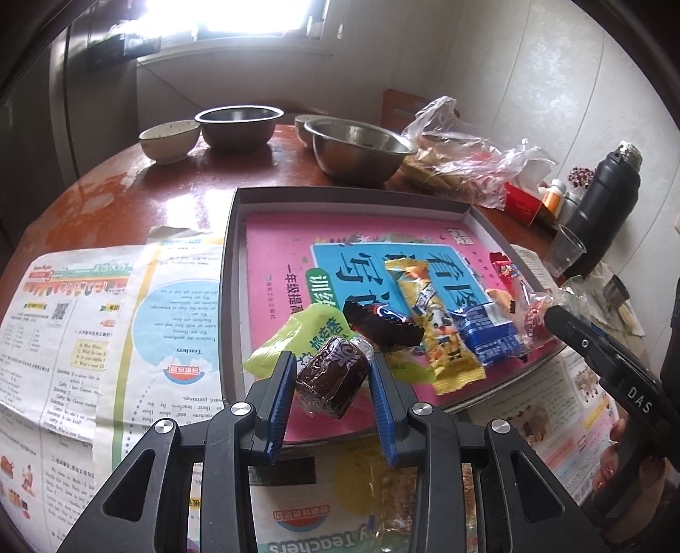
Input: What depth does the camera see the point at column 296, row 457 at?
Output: 12.6 cm
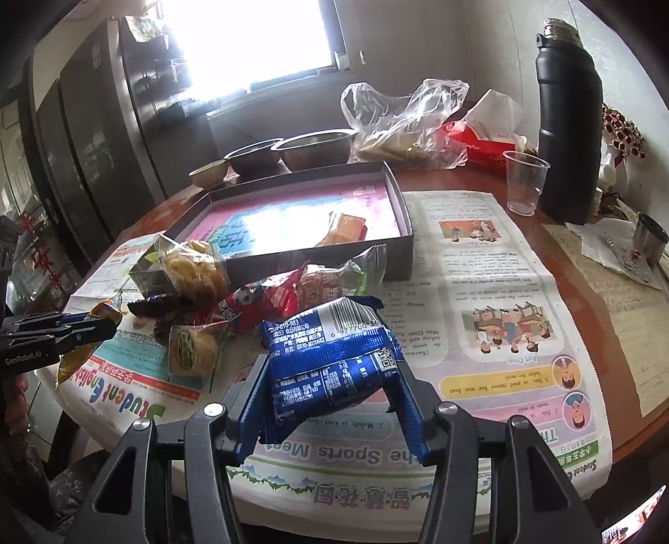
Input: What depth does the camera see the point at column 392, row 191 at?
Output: 28.6 cm
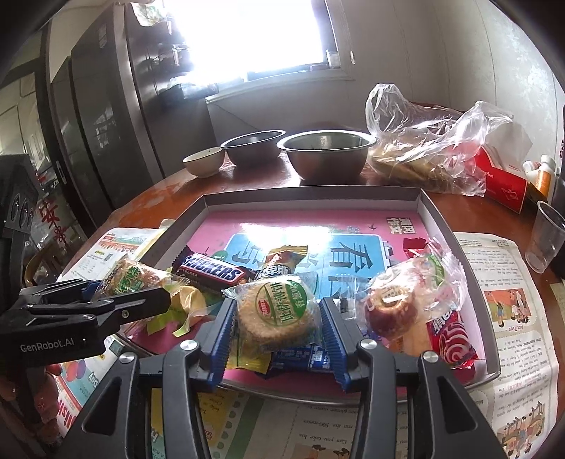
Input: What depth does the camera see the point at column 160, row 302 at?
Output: 12.9 cm
